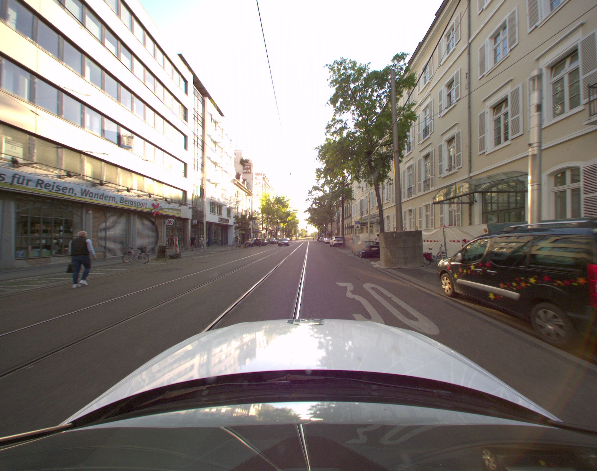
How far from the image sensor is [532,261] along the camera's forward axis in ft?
11.9

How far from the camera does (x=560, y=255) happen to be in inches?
129

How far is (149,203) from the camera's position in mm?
19065

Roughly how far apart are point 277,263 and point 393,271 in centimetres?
622

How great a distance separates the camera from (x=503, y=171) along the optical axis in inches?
403

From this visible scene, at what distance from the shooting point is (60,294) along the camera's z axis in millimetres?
6117

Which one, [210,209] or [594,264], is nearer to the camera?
[594,264]

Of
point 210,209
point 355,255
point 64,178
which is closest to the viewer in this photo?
point 64,178

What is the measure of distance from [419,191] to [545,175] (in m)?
9.78

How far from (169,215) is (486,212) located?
81.7ft

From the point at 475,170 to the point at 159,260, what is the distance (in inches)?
781

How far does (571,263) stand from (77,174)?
18971 mm

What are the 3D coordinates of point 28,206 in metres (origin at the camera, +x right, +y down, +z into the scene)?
(-14.27, -1.45, 11.64)

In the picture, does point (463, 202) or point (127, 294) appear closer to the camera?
point (127, 294)

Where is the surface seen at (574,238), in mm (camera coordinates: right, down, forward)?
(3756, 58, 3089)

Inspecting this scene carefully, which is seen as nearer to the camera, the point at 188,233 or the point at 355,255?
the point at 355,255

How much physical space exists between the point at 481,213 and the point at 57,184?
75.3 ft

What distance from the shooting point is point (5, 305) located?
203 inches

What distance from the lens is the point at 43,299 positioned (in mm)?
5612

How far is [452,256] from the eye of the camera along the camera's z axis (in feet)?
19.3

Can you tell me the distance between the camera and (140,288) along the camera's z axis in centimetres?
658

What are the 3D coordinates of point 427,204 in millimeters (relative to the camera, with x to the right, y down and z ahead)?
(9871, -2329, 17615)

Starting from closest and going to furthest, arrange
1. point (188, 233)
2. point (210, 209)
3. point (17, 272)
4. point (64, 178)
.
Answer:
point (17, 272) → point (64, 178) → point (188, 233) → point (210, 209)
